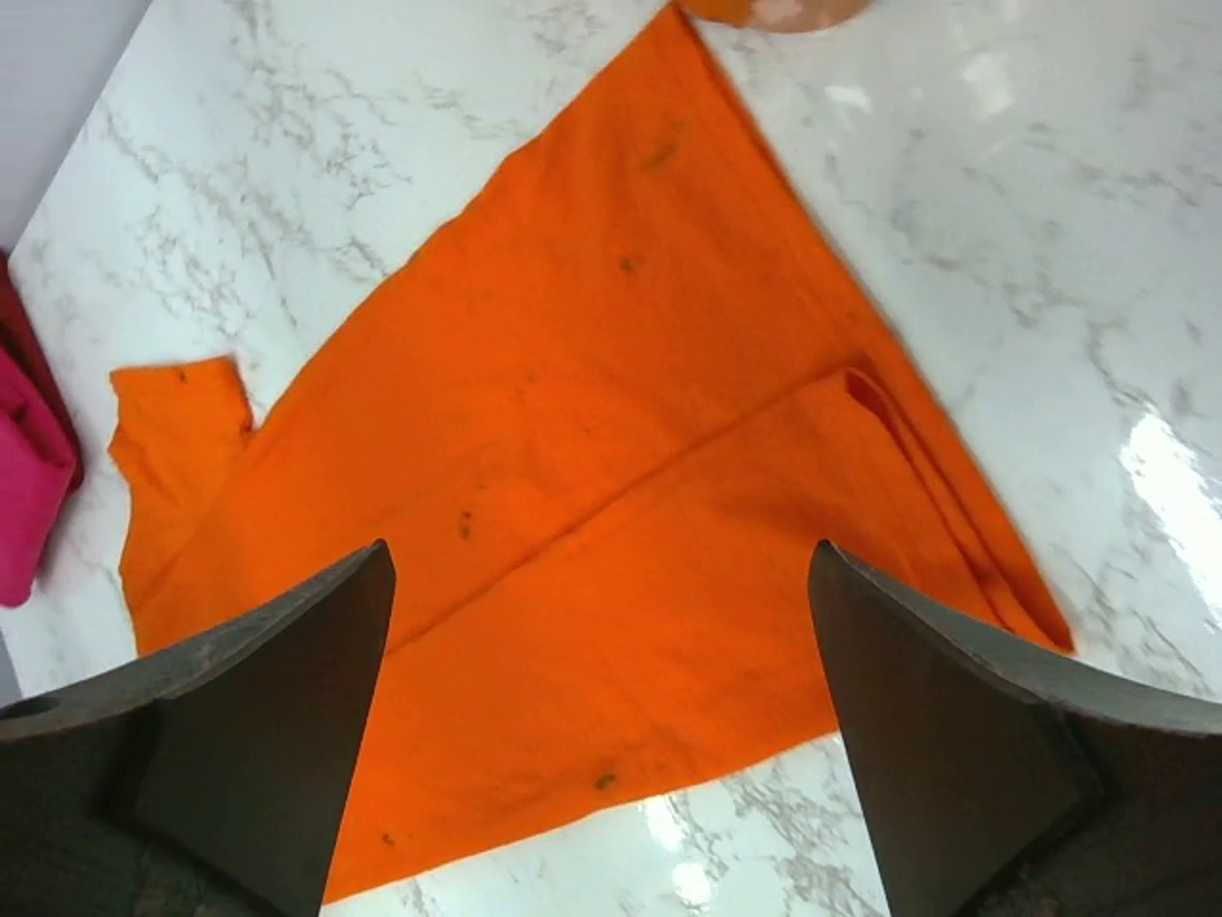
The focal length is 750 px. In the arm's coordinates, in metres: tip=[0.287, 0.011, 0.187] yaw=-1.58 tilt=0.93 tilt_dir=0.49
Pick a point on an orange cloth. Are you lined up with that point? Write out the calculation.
Orange cloth: pixel (604, 415)
Spot straight below the gripper: (837, 482)
Offset right in the image ≈ -0.108 m
Offset up in the image ≈ 0.025 m
Image right, in the arm's axes = (cos(yaw), sin(yaw)) = (cos(-1.58), sin(-1.58)) = (-0.009, -1.000)
Image up, in the arm's axes = (-sin(yaw), cos(yaw)) = (1.000, -0.009)
Move = offset right × image right + offset up × image up = -0.108 × (-0.009, -1.000) + 0.025 × (1.000, -0.009) = (0.026, 0.108) m
Goal = tip + move = (0.287, 0.011) + (0.026, 0.108) = (0.313, 0.119) m
Length of the move = √(0.026² + 0.108²) = 0.111 m
Lined up (within 0.02 m)? 0.111 ≥ 0.02, so no
